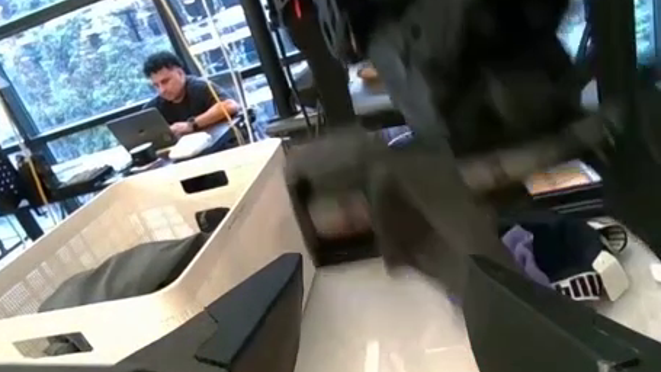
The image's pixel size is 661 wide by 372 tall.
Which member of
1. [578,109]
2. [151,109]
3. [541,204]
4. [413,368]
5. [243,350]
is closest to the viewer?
[243,350]

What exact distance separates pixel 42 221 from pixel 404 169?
3027mm

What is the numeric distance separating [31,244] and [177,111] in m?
2.054

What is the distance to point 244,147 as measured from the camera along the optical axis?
0.713 meters

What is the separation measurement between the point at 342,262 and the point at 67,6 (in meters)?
3.555

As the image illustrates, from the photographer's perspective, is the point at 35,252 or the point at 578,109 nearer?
the point at 578,109

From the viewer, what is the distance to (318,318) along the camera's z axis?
648 millimetres

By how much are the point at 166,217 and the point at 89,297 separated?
343 millimetres

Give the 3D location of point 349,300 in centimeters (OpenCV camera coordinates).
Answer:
(2.7, 16.2, 66.5)

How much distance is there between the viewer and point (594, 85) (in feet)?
1.865

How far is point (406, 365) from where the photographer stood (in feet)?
1.719

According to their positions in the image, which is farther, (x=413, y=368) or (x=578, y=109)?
(x=413, y=368)

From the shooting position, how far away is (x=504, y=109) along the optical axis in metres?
0.180

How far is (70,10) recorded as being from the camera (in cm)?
340.2

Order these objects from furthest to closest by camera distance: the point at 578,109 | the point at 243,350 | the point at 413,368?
the point at 413,368 → the point at 578,109 → the point at 243,350

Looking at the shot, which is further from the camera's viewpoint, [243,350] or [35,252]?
[35,252]

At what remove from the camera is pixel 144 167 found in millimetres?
2100

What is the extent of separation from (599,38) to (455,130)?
45.2 cm

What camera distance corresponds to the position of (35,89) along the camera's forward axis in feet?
11.787

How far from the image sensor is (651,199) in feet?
0.564

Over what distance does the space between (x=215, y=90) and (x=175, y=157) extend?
0.675 m

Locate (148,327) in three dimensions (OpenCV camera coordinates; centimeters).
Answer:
(-15.1, 11.8, 38.6)

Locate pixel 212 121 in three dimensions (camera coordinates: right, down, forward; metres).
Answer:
(-0.617, -0.338, 2.472)
